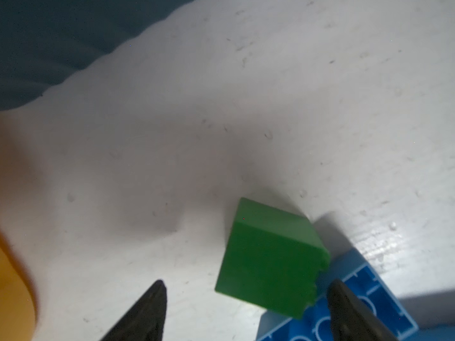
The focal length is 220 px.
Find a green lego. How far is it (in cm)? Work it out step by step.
Pixel: (275, 256)
Edges: (227, 244), (318, 273)
Size in the image = sqrt((318 - 227)^2 + (273 - 244)^2) = 96 px
Real size ≈ 3.9 cm
Distance from the camera = focal length * real size / size in the image = 220 * 3.9 / 96 = 8.9 cm
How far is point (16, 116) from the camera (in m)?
0.121
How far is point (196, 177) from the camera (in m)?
0.118
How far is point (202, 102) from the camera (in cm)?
11.1
